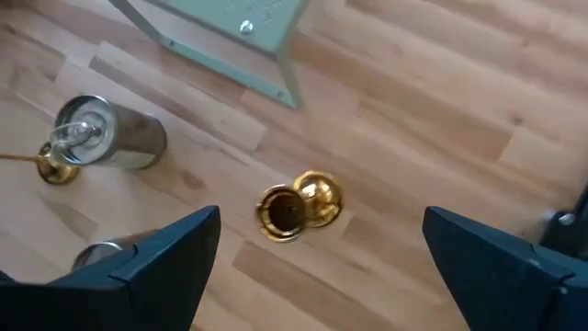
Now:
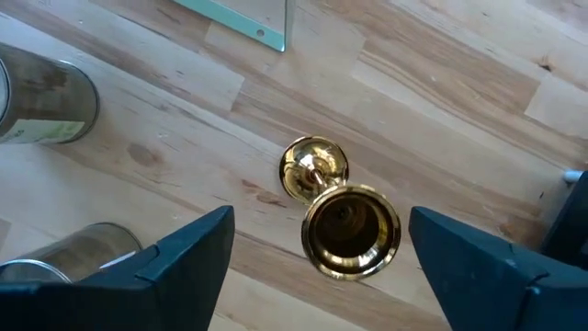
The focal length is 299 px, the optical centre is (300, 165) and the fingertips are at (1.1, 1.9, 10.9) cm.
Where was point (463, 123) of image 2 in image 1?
[444, 167]
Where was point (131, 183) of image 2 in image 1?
[181, 201]
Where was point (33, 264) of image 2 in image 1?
[111, 245]
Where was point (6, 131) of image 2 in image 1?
[109, 158]
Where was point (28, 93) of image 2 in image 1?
[125, 134]
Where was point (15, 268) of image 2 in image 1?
[101, 247]
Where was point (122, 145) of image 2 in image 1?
[178, 173]
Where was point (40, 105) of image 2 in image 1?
[131, 142]
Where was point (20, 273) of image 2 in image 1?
[103, 251]
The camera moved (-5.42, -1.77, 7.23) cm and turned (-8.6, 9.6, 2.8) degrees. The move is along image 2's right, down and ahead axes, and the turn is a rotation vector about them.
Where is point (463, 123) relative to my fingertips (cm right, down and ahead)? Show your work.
In image 1: (444, 167)
Lens distortion: small
Corrected for the turn = (444, 167) rotated by (8.6, -9.6, -2.8) degrees = (386, 117)
Parallax in x = 386 − 463 = -77 px
Pixels from centre = 386 − 300 = 86 px
Depth = (focal length × move right − pixels from centre × move ahead) ÷ parallax = (299 × (-5.42) − 86 × 7.23) ÷ (-77) = (-1620.58 − 621.78) ÷ (-77) = -2242.36 ÷ (-77) = 29.1 cm
Right of the camera = (x − centre x) × depth ÷ focal length = (463 − 300) × 29.1 ÷ 299 = 15.9 cm
Down from the camera = (y − centre y) × depth ÷ focal length = (123 − 165) × 29.1 ÷ 299 = -4.1 cm
From the fingertips = (right, down, depth) − fingertips = (15.9, -4.1, 29.1) − (1.1, 1.9, 10.9) = (14.8, -6.0, 18.2) cm
If I closed now, would that point be between the fingertips? no
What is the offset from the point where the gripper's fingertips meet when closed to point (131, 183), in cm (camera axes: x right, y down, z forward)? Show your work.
In image 1: (181, 201)
Lens distortion: small
Corrected for the turn = (181, 201) rotated by (8.6, -9.6, -2.8) degrees = (121, 165)
Parallax in y = 165 − 183 = -18 px
Pixels from centre = 165 − 165 = 0 px
Depth = (focal length × move down − pixels from centre × move ahead) ÷ parallax = (299 × (-1.77) − 0 × 7.23) ÷ (-18) = (-529.23 − 0) ÷ (-18) = -529.23 ÷ (-18) = 29.4 cm
Right of the camera = (x − centre x) × depth ÷ focal length = (131 − 300) × 29.4 ÷ 299 = -16.6 cm
Down from the camera = (y − centre y) × depth ÷ focal length = (183 − 165) × 29.4 ÷ 299 = 1.8 cm
From the fingertips = (right, down, depth) − fingertips = (-16.6, 1.8, 29.4) − (1.1, 1.9, 10.9) = (-17.7, -0.1, 18.5) cm
If I closed now, would that point be between the fingertips? no
